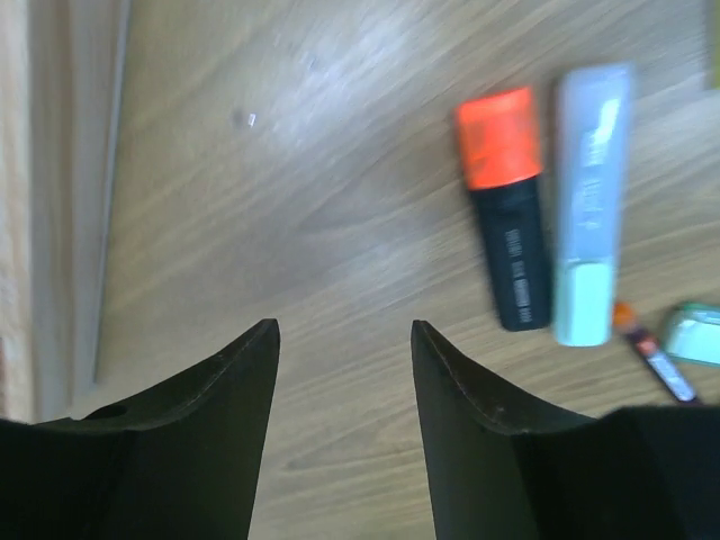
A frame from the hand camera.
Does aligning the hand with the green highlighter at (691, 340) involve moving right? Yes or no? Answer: yes
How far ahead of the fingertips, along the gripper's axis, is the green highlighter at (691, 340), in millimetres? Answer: 18 millimetres from the fingertips.
